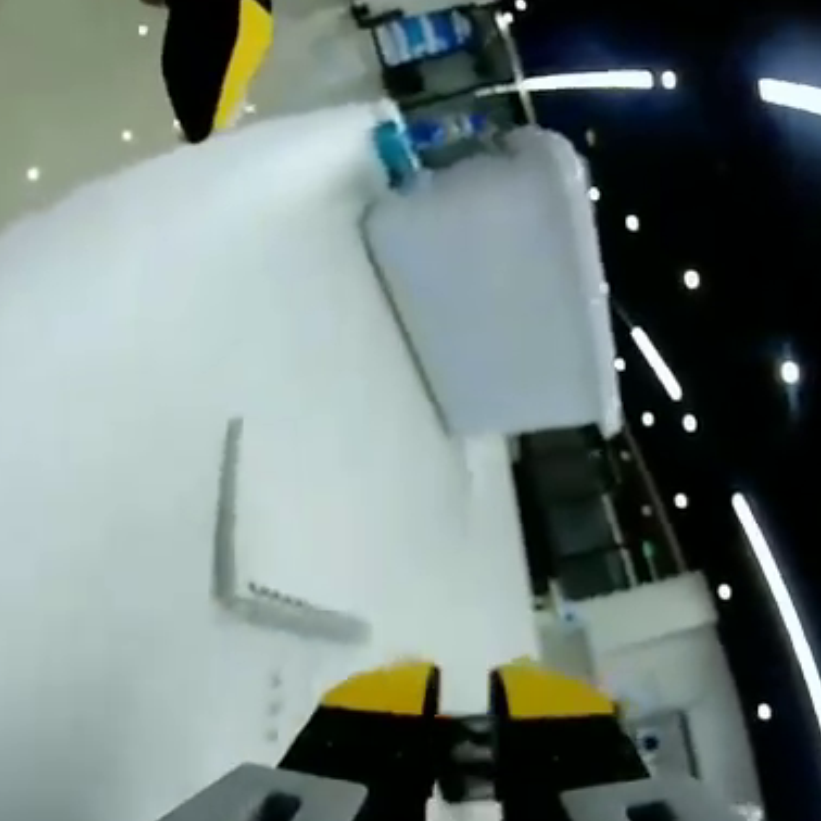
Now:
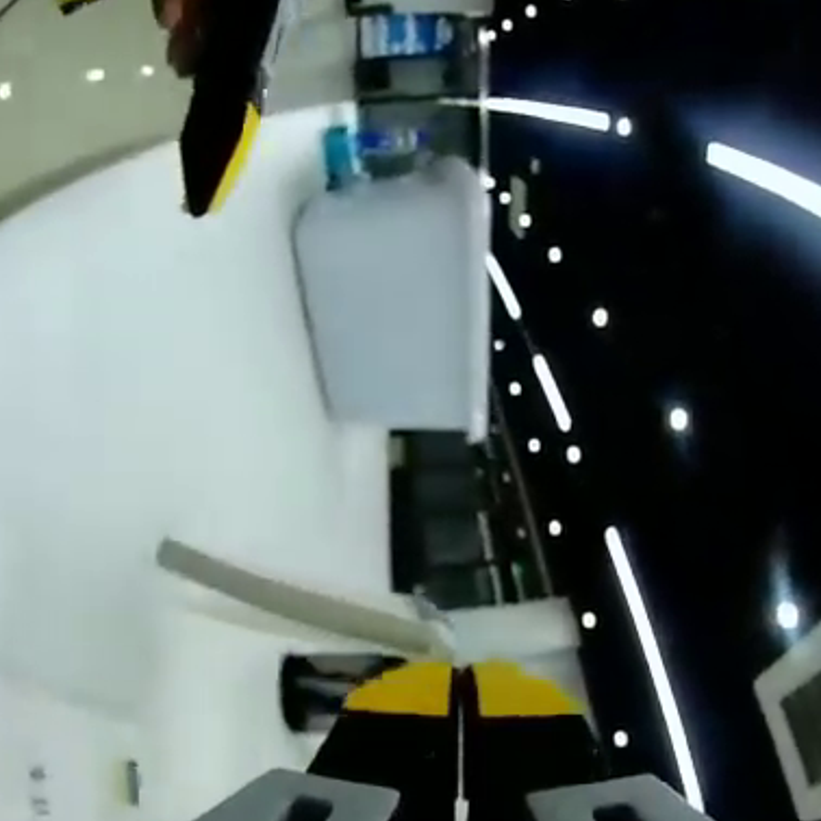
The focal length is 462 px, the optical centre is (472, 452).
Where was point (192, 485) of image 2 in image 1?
[289, 565]
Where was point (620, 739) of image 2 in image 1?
[763, 712]
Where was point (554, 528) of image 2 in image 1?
[680, 502]
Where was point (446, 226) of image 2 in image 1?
[532, 198]
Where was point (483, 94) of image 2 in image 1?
[518, 77]
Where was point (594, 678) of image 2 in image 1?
[733, 653]
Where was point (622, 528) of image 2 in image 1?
[748, 493]
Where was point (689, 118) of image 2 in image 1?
[732, 58]
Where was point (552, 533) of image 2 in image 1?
[678, 506]
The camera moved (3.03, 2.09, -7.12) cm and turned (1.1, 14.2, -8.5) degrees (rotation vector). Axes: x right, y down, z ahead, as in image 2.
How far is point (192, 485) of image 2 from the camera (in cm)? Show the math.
Same point in image 1: (289, 565)
Lens distortion: too large to triangulate
Depth ≈ 25.0 cm
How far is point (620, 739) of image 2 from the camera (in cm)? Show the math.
Same point in image 1: (763, 712)
Lens distortion: too large to triangulate
Depth ≈ 417.0 cm
